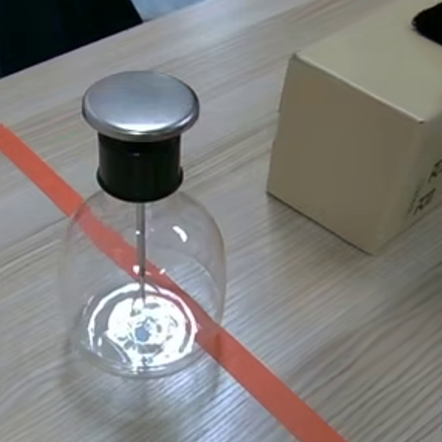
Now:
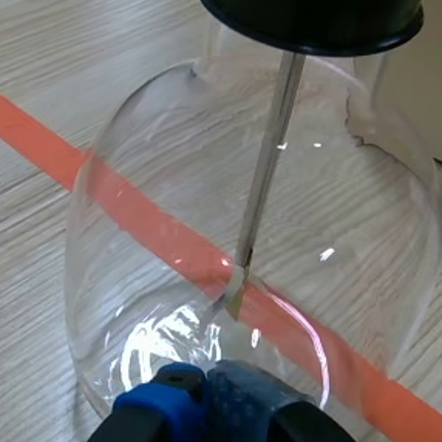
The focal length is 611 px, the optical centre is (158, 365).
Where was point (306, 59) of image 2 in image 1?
[132, 202]
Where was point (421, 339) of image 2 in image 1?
[261, 320]
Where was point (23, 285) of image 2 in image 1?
[49, 281]
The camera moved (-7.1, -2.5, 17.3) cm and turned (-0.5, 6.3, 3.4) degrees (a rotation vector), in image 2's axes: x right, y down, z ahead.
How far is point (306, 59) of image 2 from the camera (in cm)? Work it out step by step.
In image 1: (132, 202)
Lens distortion: small
Corrected for the turn = (132, 202) rotated by (0.5, -6.3, -3.4) degrees = (54, 198)
Shift in x = 54 - 306 = -252 px
Pixels from centre = 54 - 158 = -104 px
Depth = (focal length * move right - pixels from centre * move ahead) / shift = (611 * (-7.1) - (-104) * 17.3) / (-252) = (-4338.1 - (-1799.2)) / (-252) = -2538.9 / (-252) = 10.1 cm
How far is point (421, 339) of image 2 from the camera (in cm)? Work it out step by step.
In image 1: (261, 320)
Lens distortion: small
Corrected for the turn = (261, 320) rotated by (0.5, -6.3, -3.4) degrees = (190, 311)
Shift in x = 190 - 421 = -231 px
Pixels from centre = 190 - 158 = 32 px
Depth = (focal length * move right - pixels from centre * move ahead) / shift = (611 * (-7.1) - 32 * 17.3) / (-231) = (-4338.1 - 553.6) / (-231) = -4891.7 / (-231) = 21.2 cm
